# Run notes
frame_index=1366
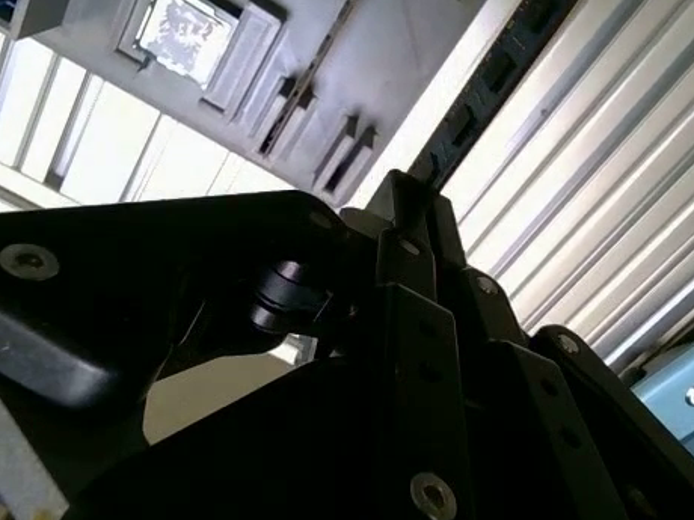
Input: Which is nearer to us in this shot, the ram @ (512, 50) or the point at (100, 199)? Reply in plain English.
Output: I'd say the ram @ (512, 50).
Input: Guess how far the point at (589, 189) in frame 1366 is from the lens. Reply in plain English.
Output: That's 312mm.
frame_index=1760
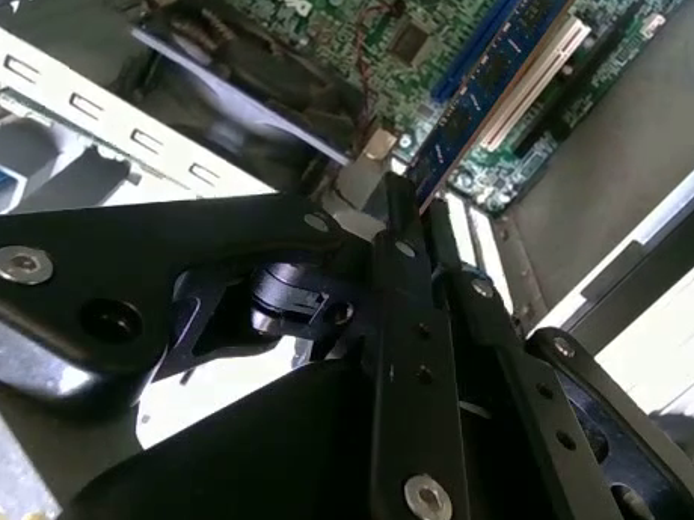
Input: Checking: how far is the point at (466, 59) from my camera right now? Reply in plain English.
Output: The point at (466, 59) sits about 333mm away.
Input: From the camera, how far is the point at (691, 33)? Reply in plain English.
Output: 294mm or so.
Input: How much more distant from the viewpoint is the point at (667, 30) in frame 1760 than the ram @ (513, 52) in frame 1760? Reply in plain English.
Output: Around 165mm deeper.
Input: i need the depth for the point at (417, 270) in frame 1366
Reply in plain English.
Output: The depth is 111mm.
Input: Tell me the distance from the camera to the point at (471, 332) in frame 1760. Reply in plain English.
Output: Roughly 106mm.
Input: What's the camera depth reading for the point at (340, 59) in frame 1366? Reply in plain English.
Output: Roughly 281mm.
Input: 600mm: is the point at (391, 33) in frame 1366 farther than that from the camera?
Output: no
